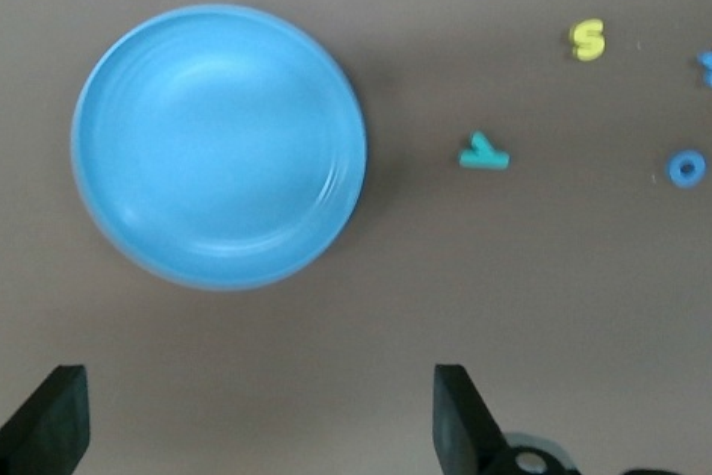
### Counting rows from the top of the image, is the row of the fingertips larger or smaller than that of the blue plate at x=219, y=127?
The row number is larger for the fingertips.

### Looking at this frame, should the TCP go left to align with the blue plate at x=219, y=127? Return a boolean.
true

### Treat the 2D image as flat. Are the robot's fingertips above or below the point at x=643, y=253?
In the 2D image, the robot's fingertips are below the point at x=643, y=253.

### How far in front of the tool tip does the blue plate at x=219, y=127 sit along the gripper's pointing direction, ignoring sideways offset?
Close to 251 mm.

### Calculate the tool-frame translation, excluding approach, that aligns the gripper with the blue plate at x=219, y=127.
Go 45 mm to the left and 60 mm up.

